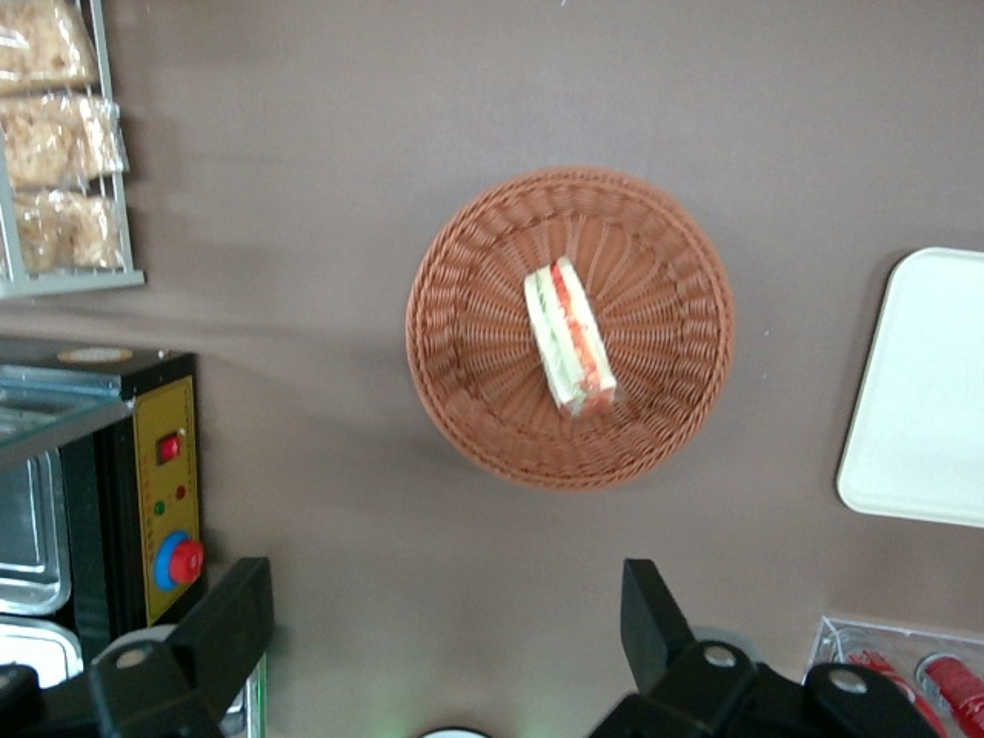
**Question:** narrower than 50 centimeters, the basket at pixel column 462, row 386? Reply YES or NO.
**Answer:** YES

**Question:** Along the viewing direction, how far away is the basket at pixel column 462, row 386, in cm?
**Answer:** 58.6

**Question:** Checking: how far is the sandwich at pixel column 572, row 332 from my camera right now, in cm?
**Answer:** 49.4

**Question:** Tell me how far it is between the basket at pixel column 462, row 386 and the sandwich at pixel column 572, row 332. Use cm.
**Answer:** 14.1

